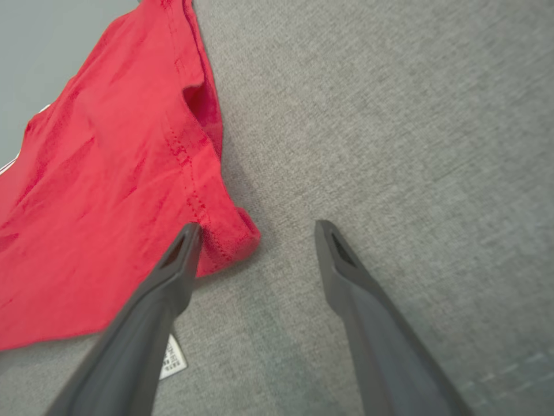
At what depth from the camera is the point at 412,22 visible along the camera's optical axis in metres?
0.103

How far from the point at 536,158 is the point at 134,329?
112mm

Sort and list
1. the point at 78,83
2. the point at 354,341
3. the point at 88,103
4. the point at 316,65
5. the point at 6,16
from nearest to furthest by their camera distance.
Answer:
the point at 354,341 → the point at 316,65 → the point at 88,103 → the point at 78,83 → the point at 6,16

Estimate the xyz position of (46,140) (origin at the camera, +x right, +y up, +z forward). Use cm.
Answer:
(-21.0, 6.2, 23.5)

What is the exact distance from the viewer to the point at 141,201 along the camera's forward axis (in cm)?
13.6

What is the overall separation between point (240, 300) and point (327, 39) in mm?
111

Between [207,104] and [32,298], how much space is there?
175 millimetres

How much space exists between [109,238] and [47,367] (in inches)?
3.97

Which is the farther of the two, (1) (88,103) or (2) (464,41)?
(1) (88,103)

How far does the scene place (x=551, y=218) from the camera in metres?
0.076

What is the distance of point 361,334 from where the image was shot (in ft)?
0.225

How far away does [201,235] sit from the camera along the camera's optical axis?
0.103 metres

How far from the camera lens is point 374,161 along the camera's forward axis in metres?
0.097

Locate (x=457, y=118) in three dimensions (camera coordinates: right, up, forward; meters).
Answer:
(0.054, 0.027, 0.089)

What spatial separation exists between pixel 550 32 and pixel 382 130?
5.2 centimetres

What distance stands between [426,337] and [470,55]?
0.283 ft

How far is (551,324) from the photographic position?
75 millimetres

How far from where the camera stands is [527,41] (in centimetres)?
8.5

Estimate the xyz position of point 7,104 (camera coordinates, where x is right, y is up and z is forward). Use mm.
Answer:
(-642, 249, 595)

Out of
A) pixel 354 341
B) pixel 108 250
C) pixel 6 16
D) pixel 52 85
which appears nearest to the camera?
pixel 354 341

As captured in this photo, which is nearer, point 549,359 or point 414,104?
point 549,359

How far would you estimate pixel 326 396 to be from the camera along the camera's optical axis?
0.309 feet
